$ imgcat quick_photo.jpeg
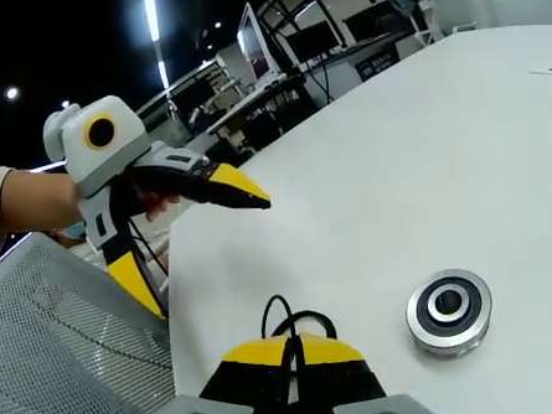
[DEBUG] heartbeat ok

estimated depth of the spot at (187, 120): 332 centimetres
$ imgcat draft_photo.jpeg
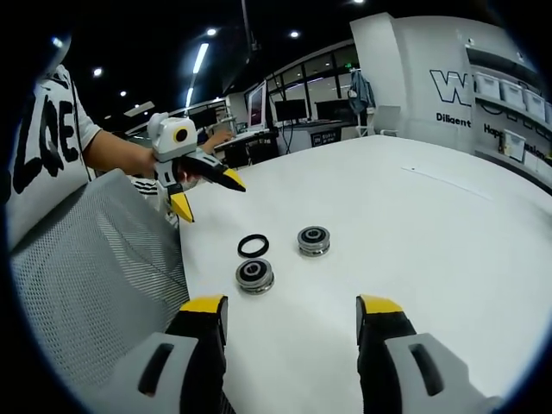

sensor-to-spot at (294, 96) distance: 362 centimetres
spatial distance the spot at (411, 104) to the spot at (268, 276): 235 centimetres
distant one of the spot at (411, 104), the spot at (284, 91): the spot at (284, 91)
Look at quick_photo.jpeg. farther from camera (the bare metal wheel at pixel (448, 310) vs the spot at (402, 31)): the spot at (402, 31)
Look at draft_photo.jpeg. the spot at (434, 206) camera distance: 26 centimetres
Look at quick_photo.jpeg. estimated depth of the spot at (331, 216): 23 centimetres
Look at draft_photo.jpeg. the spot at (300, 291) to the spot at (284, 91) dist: 464 centimetres
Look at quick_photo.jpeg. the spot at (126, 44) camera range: 262 centimetres
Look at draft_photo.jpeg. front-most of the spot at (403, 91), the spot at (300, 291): the spot at (300, 291)
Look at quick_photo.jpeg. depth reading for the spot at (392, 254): 16 centimetres
